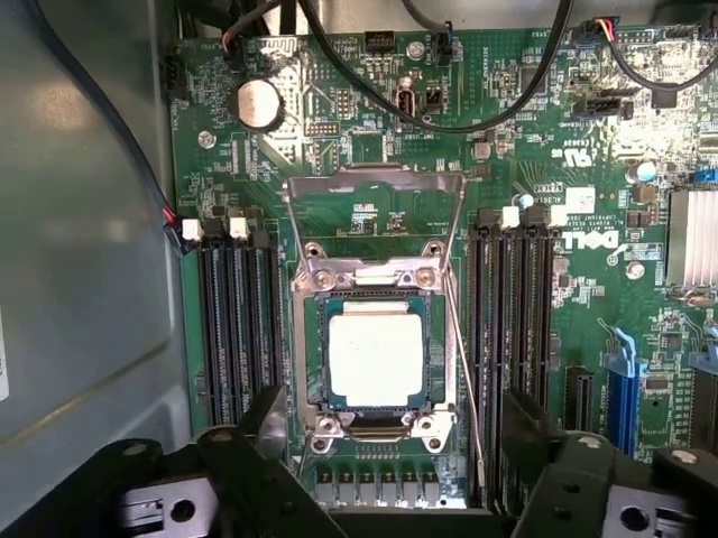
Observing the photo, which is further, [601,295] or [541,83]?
[601,295]

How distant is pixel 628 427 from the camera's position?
0.660 feet

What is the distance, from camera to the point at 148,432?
18.1 cm

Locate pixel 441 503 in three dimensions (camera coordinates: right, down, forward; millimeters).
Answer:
(41, 115, 218)

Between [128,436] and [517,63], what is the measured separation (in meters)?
0.222

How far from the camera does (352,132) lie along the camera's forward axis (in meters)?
0.198

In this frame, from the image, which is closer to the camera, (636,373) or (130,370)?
(130,370)

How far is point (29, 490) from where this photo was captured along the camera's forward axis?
0.115 meters

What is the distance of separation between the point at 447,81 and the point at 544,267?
9.4cm

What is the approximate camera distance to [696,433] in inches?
8.24

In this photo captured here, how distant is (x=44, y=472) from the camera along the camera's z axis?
0.121 meters

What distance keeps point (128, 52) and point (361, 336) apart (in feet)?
0.489

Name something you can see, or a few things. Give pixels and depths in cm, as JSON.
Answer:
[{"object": "cpu", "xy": [376, 360], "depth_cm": 20.2}]

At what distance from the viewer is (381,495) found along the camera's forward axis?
0.213 m

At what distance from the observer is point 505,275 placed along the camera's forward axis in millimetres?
201

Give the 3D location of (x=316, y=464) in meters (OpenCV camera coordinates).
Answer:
(-0.021, 0.094, 0.217)

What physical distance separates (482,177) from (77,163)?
0.516 feet
